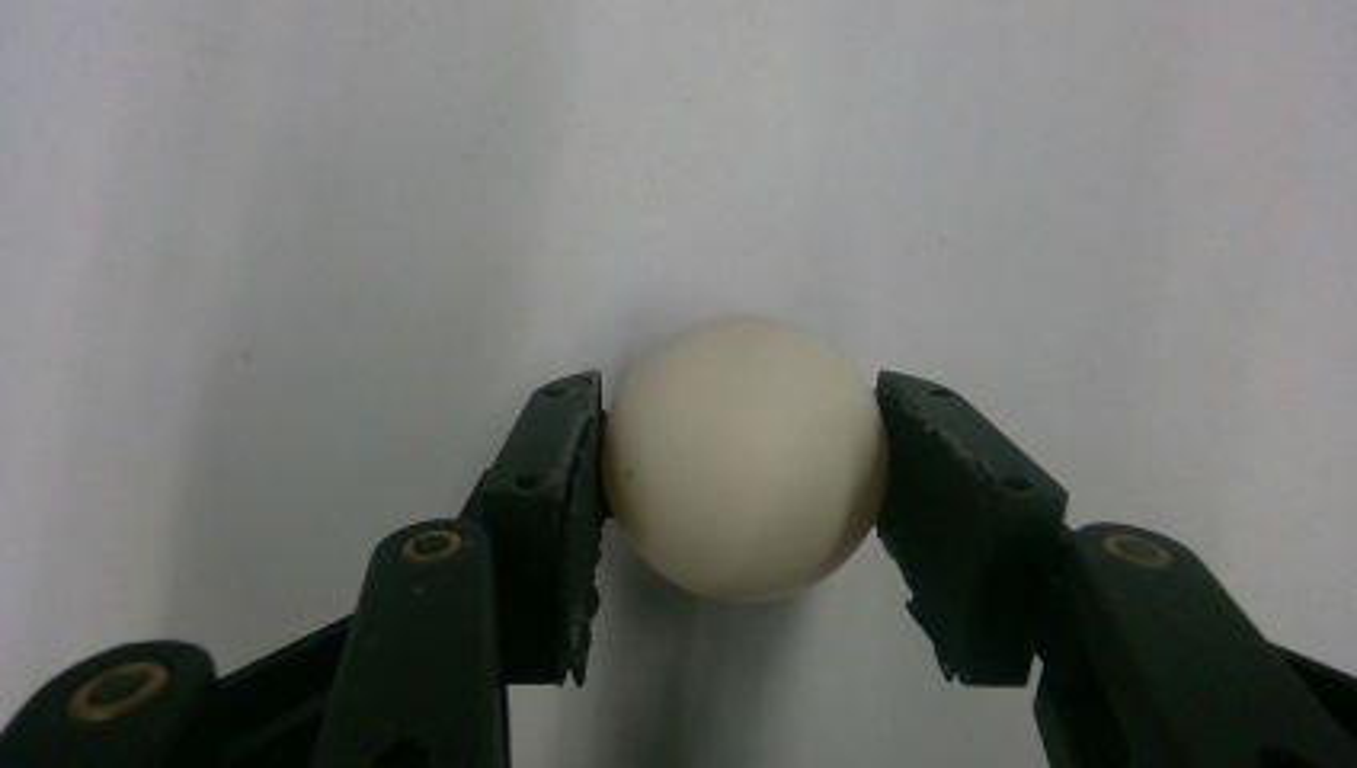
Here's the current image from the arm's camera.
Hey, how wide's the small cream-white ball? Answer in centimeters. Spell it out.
Three centimetres.
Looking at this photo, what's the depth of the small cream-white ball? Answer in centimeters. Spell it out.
Seven centimetres.
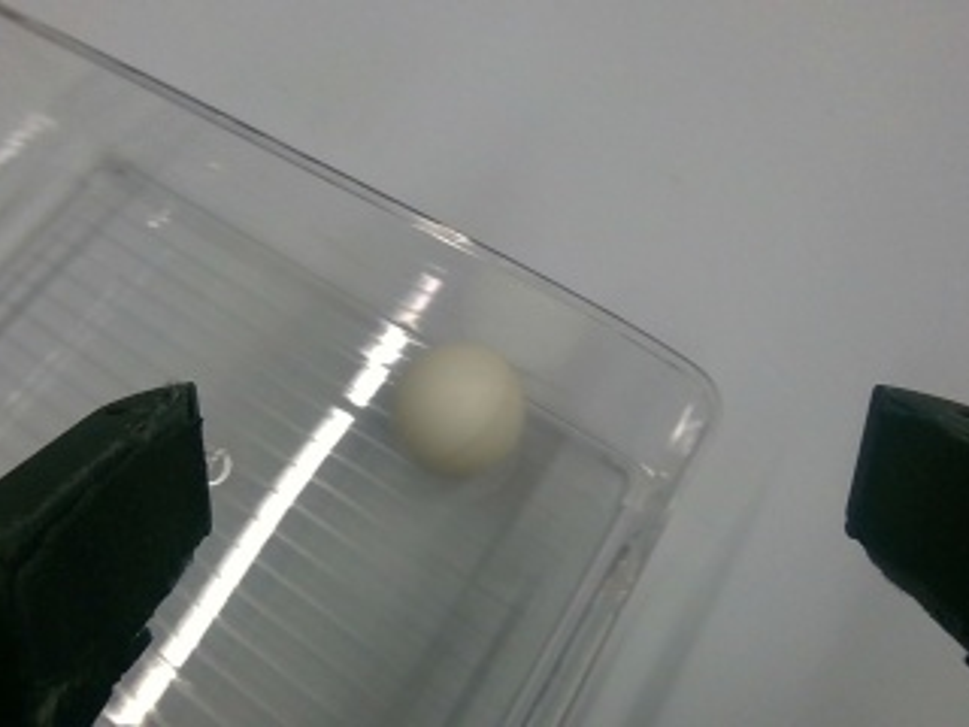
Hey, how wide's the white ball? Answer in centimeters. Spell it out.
Four centimetres.
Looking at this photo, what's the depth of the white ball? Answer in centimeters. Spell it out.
Nineteen centimetres.
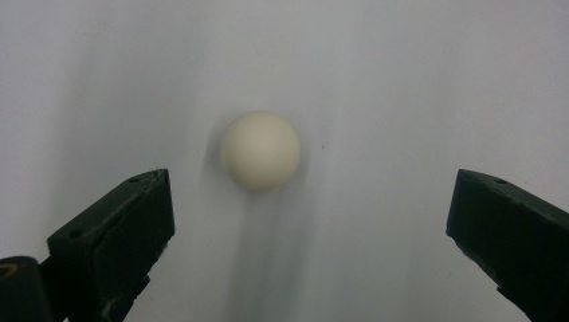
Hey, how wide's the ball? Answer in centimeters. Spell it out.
Four centimetres.
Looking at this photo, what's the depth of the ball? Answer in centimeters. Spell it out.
Thirteen centimetres.
